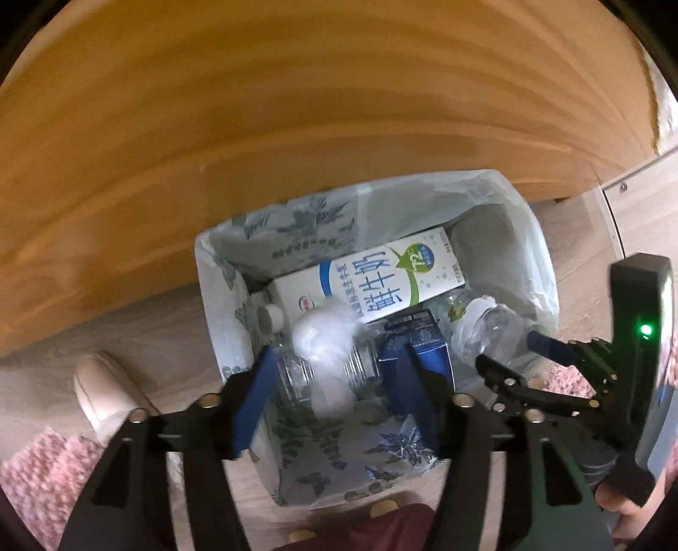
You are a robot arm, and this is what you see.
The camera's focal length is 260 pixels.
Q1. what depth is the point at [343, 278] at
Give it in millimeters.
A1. 254 millimeters

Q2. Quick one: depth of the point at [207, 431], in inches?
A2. 2.5 inches

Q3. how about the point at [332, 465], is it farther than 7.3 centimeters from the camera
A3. yep

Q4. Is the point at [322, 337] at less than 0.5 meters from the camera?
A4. yep

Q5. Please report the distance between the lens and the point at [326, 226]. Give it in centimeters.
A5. 17.3 centimeters

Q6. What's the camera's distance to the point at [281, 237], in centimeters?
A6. 16.7 centimeters

